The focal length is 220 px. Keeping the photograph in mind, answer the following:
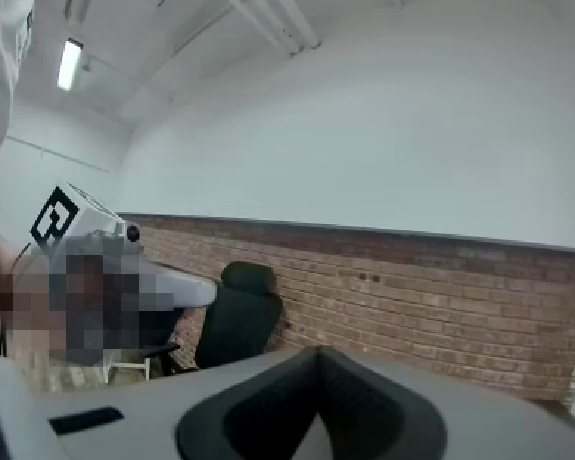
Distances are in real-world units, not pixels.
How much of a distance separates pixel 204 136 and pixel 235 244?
1131 millimetres

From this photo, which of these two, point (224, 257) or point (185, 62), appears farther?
point (185, 62)

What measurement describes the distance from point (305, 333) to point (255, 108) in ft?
5.349

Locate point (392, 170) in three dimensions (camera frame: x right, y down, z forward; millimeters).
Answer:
(474, -278, 929)

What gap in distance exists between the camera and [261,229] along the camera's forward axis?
150.2cm

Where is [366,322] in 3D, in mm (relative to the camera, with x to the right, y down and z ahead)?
(377, 450, 985)

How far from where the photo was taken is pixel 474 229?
0.687 m

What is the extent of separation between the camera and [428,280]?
2.828 ft

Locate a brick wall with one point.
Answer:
(462, 302)

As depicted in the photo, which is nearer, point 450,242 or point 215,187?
point 450,242

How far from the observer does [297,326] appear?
119.8 cm

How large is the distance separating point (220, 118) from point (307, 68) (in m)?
0.901

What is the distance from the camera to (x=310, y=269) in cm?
122.6

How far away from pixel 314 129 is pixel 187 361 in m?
2.116

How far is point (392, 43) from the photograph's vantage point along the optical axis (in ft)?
3.486

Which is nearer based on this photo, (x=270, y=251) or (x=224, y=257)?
(x=270, y=251)

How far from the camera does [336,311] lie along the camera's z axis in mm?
1084

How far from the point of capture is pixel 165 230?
2337 millimetres
